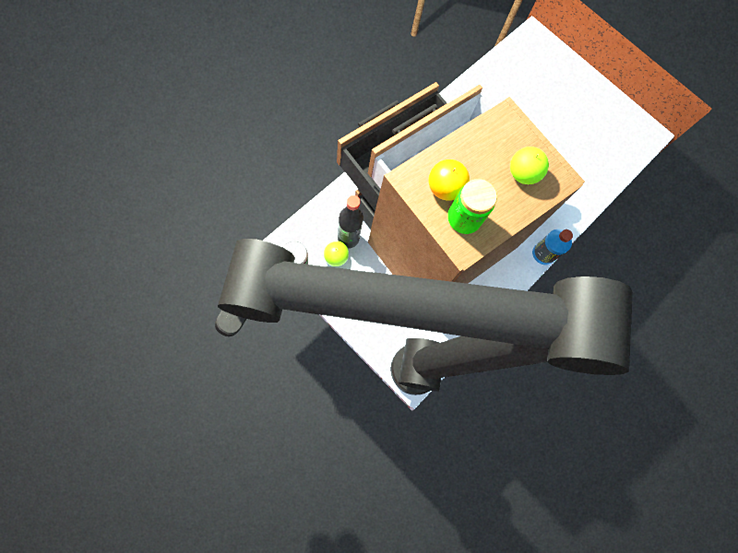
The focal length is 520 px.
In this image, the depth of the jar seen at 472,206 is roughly 0.91m.
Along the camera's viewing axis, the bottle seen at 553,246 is 1.33m out.
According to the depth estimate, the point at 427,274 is 1.15m from the camera.
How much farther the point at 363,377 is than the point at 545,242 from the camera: 0.57m.
